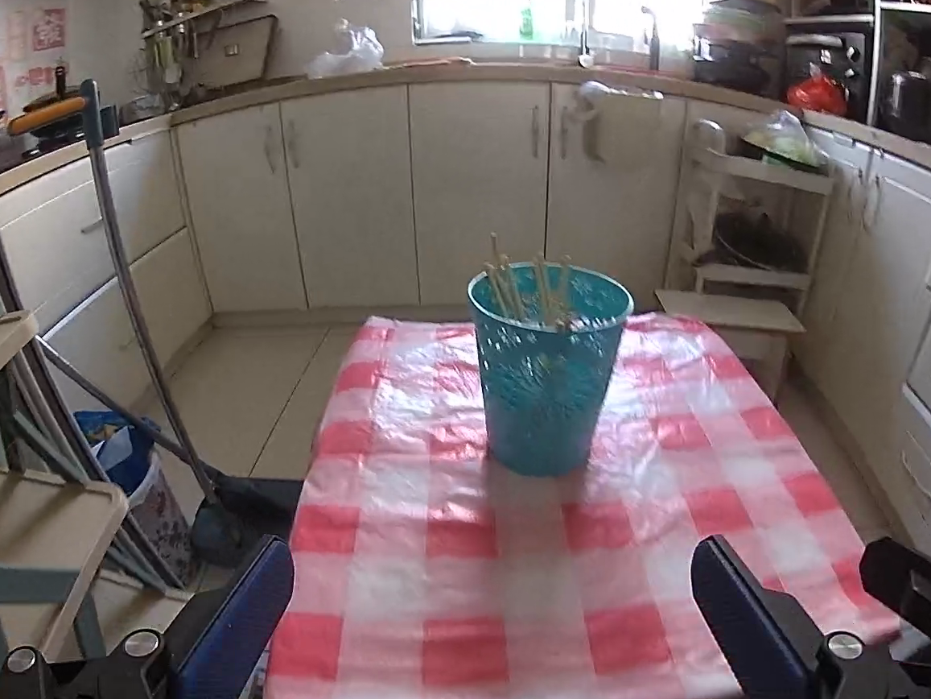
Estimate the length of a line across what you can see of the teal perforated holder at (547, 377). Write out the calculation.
Physical size ≈ 10.8 cm
Edges: (481, 377), (612, 370)
Size in the image = √((612 - 481)² + (377 - 370)²) = 131 px
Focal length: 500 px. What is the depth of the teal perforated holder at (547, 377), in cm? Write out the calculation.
Distance = focal length × physical size / size in the image = 500 × 10.8 / 131 = 41.2 cm
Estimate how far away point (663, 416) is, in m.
0.519
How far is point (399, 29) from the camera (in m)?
1.416
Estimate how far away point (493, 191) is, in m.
1.288
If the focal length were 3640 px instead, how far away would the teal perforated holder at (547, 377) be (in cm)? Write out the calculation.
Distance = focal length × physical size / size in the image = 3640 × 10.8 / 131 = 300.1 cm
